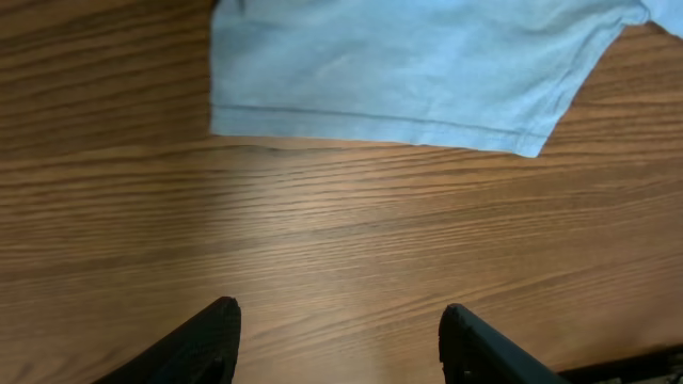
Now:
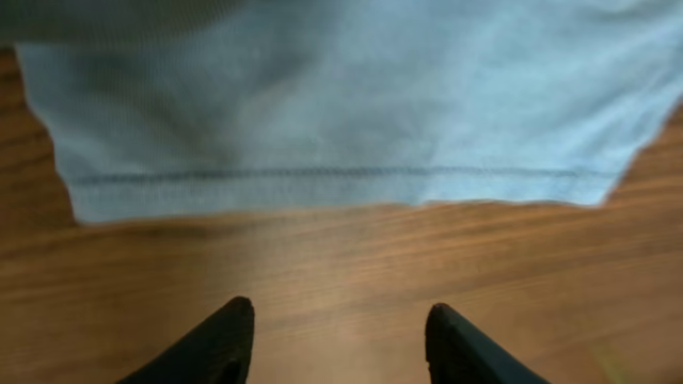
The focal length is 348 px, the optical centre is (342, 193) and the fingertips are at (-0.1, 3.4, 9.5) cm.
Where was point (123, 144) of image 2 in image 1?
[250, 85]
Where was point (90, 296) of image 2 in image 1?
[196, 194]
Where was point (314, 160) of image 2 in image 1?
[355, 107]
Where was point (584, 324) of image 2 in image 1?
[533, 266]
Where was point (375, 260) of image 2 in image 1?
[385, 188]
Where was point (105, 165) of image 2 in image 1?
[237, 98]
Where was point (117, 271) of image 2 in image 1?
[222, 175]
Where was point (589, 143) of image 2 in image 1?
[526, 112]
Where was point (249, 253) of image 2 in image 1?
[305, 171]
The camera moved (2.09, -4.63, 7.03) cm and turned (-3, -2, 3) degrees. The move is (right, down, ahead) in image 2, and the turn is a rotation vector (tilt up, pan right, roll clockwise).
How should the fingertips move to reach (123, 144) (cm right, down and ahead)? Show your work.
Match in image 1: (250, 85)
Lens distortion: small
Without the rotation = (250, 85) rotated by (3, 2, -3) degrees = (255, 70)
Parallax in x = 255 - 123 = 132 px
Pixels from centre = 255 - 342 = -87 px
Depth = (focal length * move right - pixels from centre * move ahead) / parallax = (348 * 2.09 - (-87) * 7.03) / 132 = (727.32 - (-611.61)) / 132 = 1338.93 / 132 = 10.1 cm
Right of the camera = (x - centre x) * depth / focal length = (123 - 342) * 10.1 / 348 = -6.4 cm
Down from the camera = (y - centre y) * depth / focal length = (144 - 193) * 10.1 / 348 = -1.4 cm
Offset = (right, down, depth) - fingertips = (-6.4, -1.4, 10.1) - (-0.1, 3.4, 9.5) = (-6.3, -4.8, 0.6) cm
Between the fingers? no
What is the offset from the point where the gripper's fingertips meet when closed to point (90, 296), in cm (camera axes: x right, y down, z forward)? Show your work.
Match in image 1: (196, 194)
Lens distortion: small
Without the rotation = (196, 194) rotated by (3, 2, -3) degrees = (210, 183)
Parallax in x = 210 - 90 = 120 px
Pixels from centre = 210 - 342 = -132 px
Depth = (focal length * move right - pixels from centre * move ahead) / parallax = (348 * 2.09 - (-132) * 7.03) / 120 = (727.32 - (-927.96)) / 120 = 1655.28 / 120 = 13.8 cm
Right of the camera ≈ -10.2 cm
Down from the camera ≈ 4.1 cm
Offset = (right, down, depth) - fingertips = (-10.2, 4.1, 13.8) - (-0.1, 3.4, 9.5) = (-10.1, 0.7, 4.3) cm
Between the fingers? no
